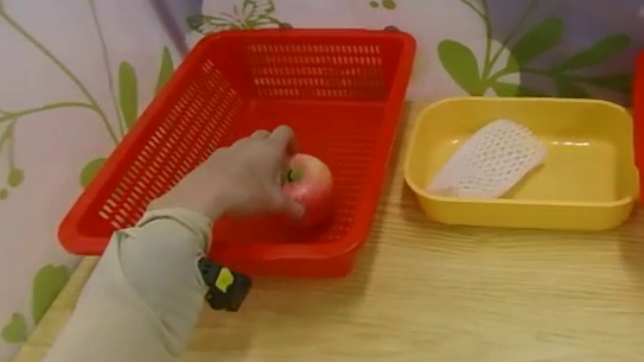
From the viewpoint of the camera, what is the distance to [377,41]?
2.288 feet

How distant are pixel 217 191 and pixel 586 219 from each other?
0.35 m

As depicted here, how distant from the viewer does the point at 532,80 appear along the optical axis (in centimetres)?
69.0

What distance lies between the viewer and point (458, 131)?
0.66 m

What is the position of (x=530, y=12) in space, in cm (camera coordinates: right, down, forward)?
(22.1, -20.1, 60.4)

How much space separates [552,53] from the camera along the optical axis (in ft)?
2.13

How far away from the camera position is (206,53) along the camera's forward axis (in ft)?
2.49

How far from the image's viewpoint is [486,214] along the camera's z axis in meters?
0.60

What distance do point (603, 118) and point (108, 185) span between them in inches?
19.94

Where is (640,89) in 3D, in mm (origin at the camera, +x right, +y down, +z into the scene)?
(321, -99, 552)

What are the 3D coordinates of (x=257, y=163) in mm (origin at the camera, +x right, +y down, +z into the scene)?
(-52, -18, 537)

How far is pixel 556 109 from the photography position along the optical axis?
2.089ft

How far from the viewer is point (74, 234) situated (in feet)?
1.95

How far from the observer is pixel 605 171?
0.61m
